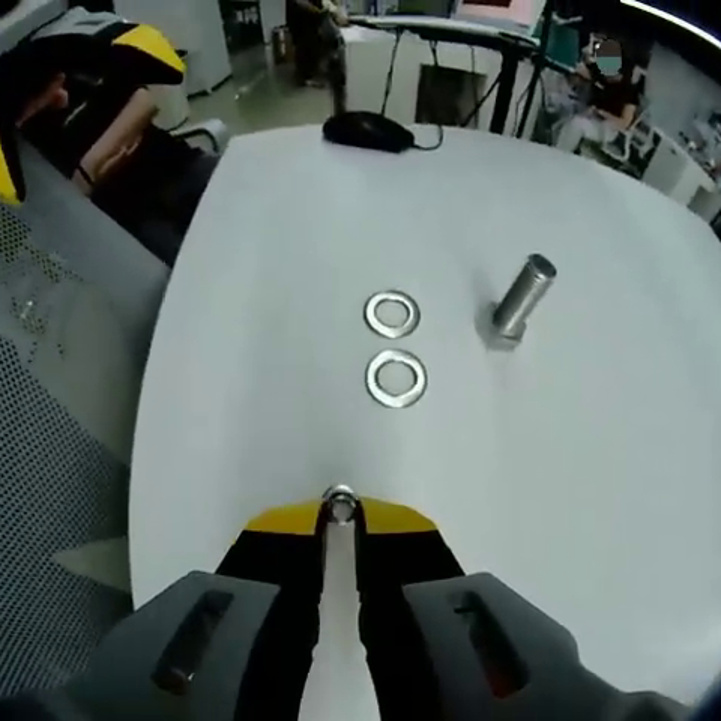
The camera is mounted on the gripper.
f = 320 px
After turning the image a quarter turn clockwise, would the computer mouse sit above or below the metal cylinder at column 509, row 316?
above

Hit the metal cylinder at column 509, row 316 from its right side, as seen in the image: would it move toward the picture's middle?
yes

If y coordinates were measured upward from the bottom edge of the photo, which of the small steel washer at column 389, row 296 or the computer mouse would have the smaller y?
the small steel washer

